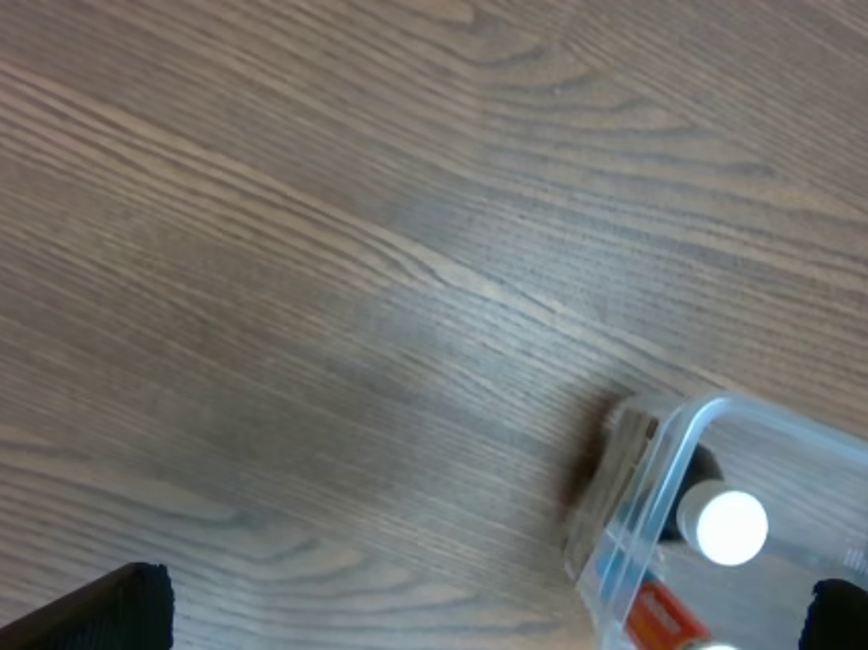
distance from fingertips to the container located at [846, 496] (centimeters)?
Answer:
around 37.1 centimetres
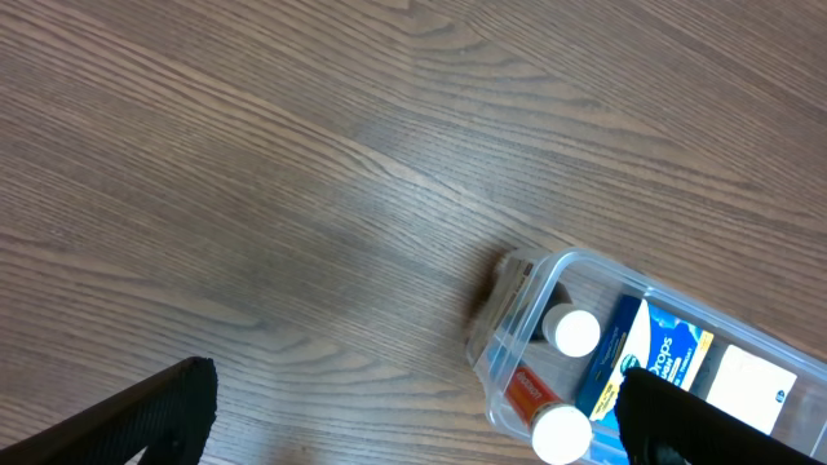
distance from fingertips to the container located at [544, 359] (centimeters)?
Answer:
around 31.9 centimetres
